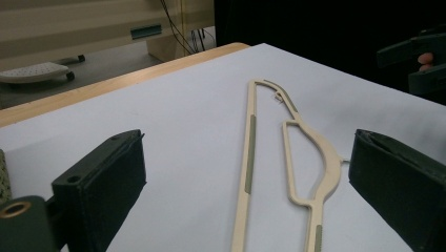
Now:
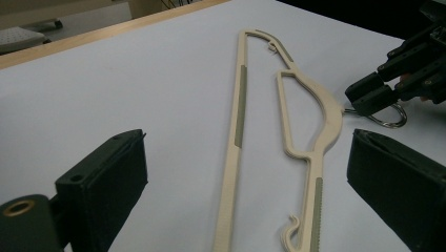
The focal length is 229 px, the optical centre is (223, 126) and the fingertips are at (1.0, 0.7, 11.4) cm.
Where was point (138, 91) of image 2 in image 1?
[159, 137]
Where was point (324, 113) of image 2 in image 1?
[324, 162]
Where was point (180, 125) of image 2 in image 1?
[195, 170]
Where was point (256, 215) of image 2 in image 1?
out of view
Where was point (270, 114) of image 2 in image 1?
[276, 163]
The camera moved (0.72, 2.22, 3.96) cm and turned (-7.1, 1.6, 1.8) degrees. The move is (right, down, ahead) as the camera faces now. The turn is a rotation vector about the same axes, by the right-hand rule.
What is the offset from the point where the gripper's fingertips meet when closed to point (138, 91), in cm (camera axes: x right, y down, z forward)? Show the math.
Match in image 1: (159, 137)
Lens distortion: small
Corrected for the turn = (159, 137) rotated by (7.1, -1.6, -1.8) degrees = (152, 111)
Disparity in y = 111 - 91 = 20 px
Pixels from centre = 111 - 126 = -15 px
Depth = (focal length * move down - pixels from centre * move ahead) / disparity = (229 * 2.22 - (-15) * 3.96) / 20 = (508.38 - (-59.4)) / 20 = 567.78 / 20 = 28.4 cm
Right of the camera = (x - centre x) * depth / focal length = (138 - 223) * 28.4 / 229 = -10.5 cm
Down from the camera = (y - centre y) * depth / focal length = (91 - 126) * 28.4 / 229 = -4.3 cm
From the fingertips = (right, down, depth) - fingertips = (-10.5, -4.3, 28.4) - (1.0, 0.7, 11.4) = (-11.5, -5.0, 17.0) cm
Between the fingers? no
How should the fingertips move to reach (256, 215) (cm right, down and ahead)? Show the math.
Match in image 1: out of view, so can't triangulate
Depth by eye: about 18.4 cm
Right of the camera: about 2.6 cm
Down from the camera: about 7.3 cm
From the fingertips = (right, down, depth) - fingertips = (2.6, 7.3, 18.4) - (1.0, 0.7, 11.4) = (1.6, 6.6, 7.0) cm
Between the fingers? no
